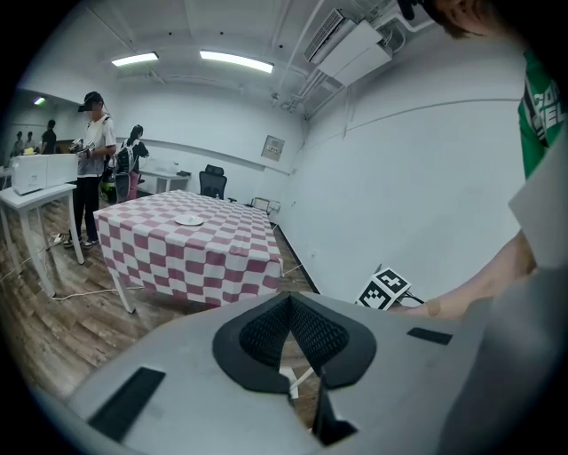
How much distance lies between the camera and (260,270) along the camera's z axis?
57.9 cm

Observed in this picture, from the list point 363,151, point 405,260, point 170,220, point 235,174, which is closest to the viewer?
point 170,220

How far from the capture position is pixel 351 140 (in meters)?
1.45

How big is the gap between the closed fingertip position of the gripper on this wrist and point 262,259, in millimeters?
476

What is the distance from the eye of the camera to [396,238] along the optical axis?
32.49 inches

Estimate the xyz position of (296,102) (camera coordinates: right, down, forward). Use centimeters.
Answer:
(21.3, -279.0, 235.8)

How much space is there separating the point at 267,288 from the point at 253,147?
3250 mm

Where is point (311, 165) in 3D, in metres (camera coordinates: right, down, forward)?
(0.456, -1.184, 2.426)

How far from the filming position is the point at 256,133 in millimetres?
2774

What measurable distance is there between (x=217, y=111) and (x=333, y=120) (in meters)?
2.56

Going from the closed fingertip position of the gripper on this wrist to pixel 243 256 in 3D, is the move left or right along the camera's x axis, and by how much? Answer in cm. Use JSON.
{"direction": "left", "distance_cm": 19.0}

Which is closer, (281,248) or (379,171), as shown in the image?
(379,171)

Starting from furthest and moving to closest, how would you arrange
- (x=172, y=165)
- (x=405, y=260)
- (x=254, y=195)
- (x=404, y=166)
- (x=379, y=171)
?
(x=254, y=195) > (x=172, y=165) > (x=379, y=171) > (x=404, y=166) > (x=405, y=260)

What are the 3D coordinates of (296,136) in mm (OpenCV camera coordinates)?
(241, -2303, 3017)

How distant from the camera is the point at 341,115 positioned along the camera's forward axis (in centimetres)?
171.9

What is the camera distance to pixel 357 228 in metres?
1.20

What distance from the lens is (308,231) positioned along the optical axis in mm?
2048

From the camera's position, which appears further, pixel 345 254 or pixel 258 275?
pixel 345 254

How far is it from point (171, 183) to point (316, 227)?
3.37 metres

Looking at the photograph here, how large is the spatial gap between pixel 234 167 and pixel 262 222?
261.7 centimetres

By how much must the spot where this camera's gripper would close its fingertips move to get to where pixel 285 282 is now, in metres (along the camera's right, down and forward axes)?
(-0.033, 0.627, 1.482)

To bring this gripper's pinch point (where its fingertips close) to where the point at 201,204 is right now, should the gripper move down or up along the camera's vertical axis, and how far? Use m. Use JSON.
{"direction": "up", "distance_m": 0.234}

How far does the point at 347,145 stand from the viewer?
4.982 ft

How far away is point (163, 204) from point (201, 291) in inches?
24.83

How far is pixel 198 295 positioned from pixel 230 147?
324.2 cm

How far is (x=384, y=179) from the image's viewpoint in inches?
38.86
